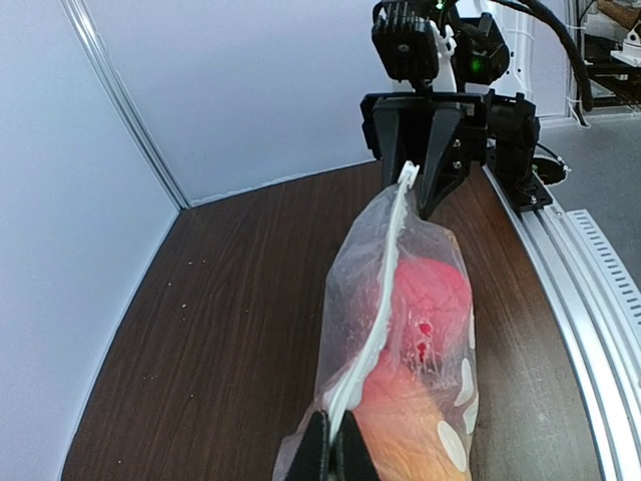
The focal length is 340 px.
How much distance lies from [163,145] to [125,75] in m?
0.207

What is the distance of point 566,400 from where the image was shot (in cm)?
25.6

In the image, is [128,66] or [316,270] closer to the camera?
[316,270]

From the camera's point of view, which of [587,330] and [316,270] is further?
[316,270]

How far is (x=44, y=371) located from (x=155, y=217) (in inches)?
17.94

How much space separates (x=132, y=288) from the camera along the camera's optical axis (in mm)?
637

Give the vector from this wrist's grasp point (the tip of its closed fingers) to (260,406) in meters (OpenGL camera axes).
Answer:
(-0.081, -0.129, -0.270)

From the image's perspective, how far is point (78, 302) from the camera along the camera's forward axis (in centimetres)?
49.9

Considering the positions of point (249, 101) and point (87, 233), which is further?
point (249, 101)

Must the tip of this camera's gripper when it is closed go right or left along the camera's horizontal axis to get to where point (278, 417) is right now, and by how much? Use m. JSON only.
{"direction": "left", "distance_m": 0.058}

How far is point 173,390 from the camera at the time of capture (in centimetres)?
41.2

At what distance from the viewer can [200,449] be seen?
13.27 inches

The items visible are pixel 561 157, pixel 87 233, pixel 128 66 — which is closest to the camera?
pixel 561 157

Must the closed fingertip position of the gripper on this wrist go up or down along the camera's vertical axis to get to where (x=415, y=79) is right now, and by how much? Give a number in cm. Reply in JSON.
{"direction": "up", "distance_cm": 17.1}

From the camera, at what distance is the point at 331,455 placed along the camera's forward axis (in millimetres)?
75

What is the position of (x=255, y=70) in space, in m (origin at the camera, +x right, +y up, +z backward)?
(-0.152, 0.374, -0.622)

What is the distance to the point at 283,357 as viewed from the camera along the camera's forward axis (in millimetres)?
407

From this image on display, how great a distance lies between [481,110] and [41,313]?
0.663 m

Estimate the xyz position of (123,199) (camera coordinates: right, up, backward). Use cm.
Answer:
(-46.1, 11.4, -65.5)

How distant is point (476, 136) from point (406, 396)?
204 mm

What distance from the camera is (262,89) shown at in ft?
2.132

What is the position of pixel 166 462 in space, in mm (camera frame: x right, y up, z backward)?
(-202, -263, -330)

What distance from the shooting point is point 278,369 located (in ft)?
1.296

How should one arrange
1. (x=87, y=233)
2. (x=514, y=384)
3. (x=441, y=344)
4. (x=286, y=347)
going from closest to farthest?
(x=441, y=344) → (x=514, y=384) → (x=286, y=347) → (x=87, y=233)

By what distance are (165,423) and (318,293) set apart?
0.925ft

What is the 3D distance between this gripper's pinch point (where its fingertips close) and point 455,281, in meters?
0.124

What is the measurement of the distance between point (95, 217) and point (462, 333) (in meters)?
0.687
